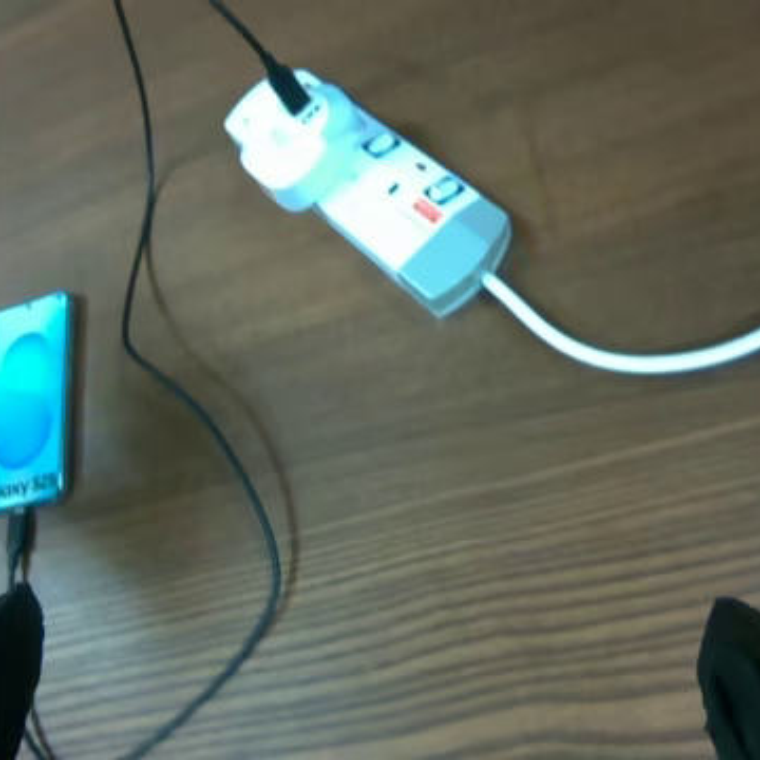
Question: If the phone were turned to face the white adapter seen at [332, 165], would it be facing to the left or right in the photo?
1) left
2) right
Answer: 2

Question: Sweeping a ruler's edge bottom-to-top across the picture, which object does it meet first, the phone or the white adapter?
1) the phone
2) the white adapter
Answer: 1

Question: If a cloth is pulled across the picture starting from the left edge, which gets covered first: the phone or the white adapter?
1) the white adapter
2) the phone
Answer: 2

